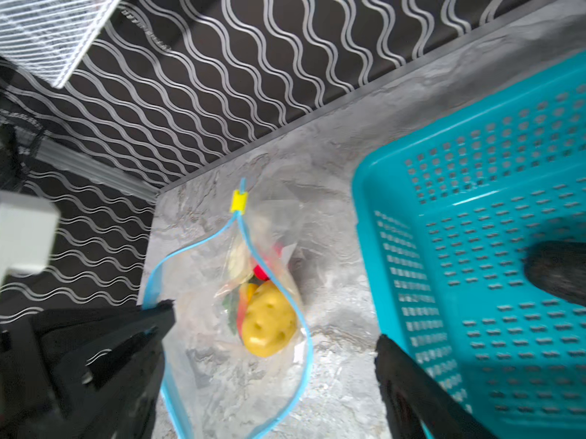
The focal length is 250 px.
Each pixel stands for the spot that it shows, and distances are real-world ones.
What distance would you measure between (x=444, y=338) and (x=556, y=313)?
0.087 meters

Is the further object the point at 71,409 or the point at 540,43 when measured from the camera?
the point at 540,43

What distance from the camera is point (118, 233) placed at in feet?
2.094

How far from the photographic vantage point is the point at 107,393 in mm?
64

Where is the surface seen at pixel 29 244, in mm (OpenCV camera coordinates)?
(-113, 10, 95)

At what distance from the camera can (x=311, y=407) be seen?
12.29 inches

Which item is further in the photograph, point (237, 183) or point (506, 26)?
point (237, 183)

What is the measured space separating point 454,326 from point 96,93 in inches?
25.34

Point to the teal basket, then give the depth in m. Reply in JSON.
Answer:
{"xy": [503, 361], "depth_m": 0.239}

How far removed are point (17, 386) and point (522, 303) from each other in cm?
36.1

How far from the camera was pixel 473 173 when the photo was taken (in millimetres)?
256

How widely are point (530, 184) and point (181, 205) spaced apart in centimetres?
61.8

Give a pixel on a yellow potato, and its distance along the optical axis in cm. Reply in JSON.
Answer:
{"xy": [267, 323], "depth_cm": 30.1}

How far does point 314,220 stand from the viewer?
384 millimetres

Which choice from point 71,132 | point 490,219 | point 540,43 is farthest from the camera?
point 71,132

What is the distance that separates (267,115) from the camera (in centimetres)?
49.1

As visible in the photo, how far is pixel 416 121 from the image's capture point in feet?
1.130

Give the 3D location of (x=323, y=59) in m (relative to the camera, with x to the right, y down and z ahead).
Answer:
(0.047, -0.241, 0.394)

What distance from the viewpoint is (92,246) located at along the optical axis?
1.902 ft
